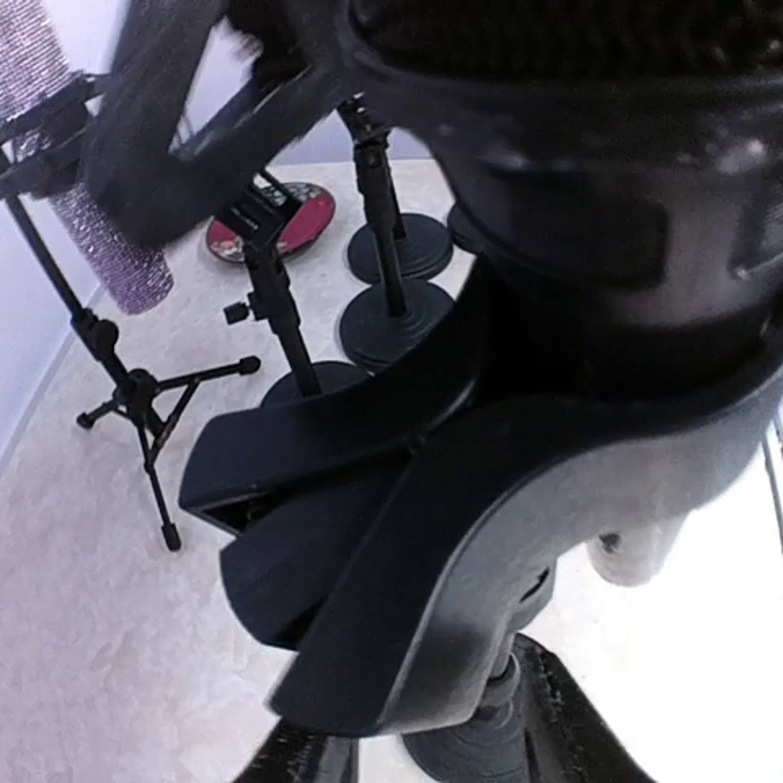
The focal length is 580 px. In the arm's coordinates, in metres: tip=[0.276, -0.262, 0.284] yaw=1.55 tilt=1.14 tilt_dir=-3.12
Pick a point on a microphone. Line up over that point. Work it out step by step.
Microphone: pixel (10, 44)
Going straight down, the gripper lands at: (480, 754)
Error right in the image ≈ -0.165 m
Error up in the image ≈ 0.199 m
Image right, in the arm's axes = (cos(yaw), sin(yaw)) = (cos(1.55), sin(1.55)) = (0.021, 1.000)
Image up, in the arm's axes = (-sin(yaw), cos(yaw)) = (-1.000, 0.021)
Move = error right × image right + error up × image up = -0.165 × (0.021, 1.000) + 0.199 × (-1.000, 0.021) = (-0.202, -0.161) m
Goal = tip + move = (0.276, -0.262) + (-0.202, -0.161) = (0.074, -0.423) m
Distance to move = √((-0.202)² + (-0.161)²) = 0.258 m
Lined up before moving (within 0.02 m)? 0.258 ≥ 0.02, so no
